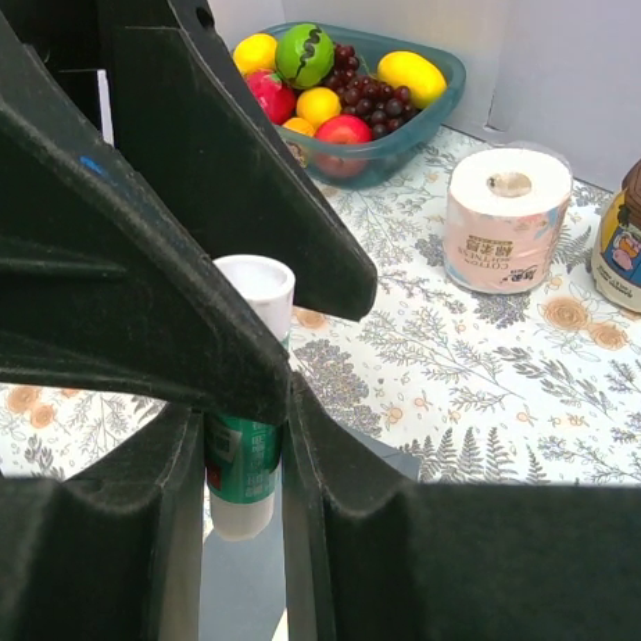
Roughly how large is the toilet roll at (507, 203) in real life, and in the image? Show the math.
Actual size ≈ 14.6 cm
Opposite edges: (495, 292), (516, 147)
Apparent size = √((516 - 495)² + (292 - 147)²) = 147 px
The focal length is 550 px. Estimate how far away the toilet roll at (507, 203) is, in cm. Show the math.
Distance from the camera = focal length · actual size / apparent size = 550 · 14.6 / 147 = 54.6 cm
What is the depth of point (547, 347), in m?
0.52
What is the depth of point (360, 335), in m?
0.57
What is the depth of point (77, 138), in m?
0.09
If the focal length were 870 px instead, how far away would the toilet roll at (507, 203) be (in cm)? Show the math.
Distance from the camera = focal length · actual size / apparent size = 870 · 14.6 / 147 = 86.4 cm
